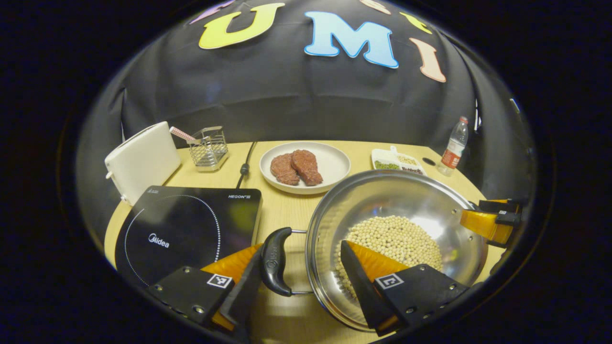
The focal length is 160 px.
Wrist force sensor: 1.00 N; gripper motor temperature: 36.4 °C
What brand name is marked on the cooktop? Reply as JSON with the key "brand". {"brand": "Midea"}
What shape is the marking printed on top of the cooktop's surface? A circle
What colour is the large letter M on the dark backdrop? Light blue
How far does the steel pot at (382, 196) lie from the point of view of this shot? About 23.4 cm from the camera.
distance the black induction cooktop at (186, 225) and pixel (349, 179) The distance is about 23.9 cm.
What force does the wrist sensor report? 1.00 N
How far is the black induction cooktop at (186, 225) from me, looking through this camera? Depth: 14.7 cm.
